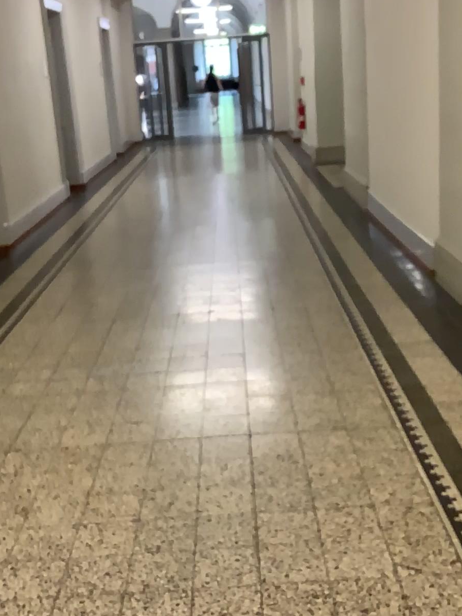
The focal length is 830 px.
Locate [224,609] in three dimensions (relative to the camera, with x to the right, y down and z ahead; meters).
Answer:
(-0.02, 0.85, 2.38)

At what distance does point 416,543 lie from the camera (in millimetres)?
2627

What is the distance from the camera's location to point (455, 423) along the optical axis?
3.41 metres

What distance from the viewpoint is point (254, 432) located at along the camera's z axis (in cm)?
348

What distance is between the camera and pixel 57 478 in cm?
319

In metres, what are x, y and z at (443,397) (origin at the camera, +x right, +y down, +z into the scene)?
(0.94, 0.39, 3.68)

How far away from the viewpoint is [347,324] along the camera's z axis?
15.6 ft

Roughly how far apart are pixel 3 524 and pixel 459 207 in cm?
326

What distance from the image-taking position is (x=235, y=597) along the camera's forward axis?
2431 millimetres

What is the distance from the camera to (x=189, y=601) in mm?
2428

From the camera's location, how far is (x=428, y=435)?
132 inches

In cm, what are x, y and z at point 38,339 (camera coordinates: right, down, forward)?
(-113, 18, 484)

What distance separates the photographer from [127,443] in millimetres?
3444
